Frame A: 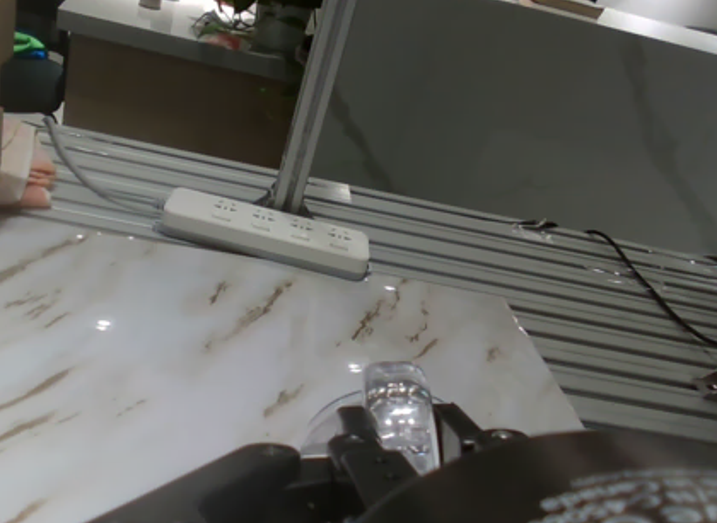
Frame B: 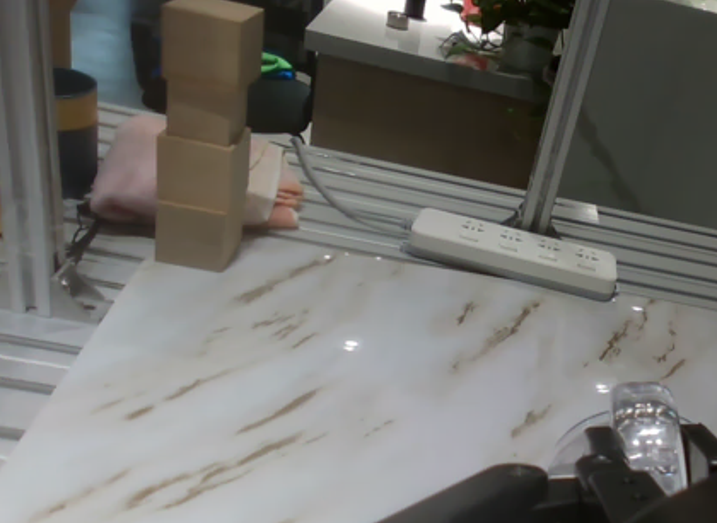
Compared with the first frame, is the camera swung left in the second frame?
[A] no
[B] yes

[B]

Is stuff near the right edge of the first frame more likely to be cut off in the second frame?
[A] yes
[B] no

[A]

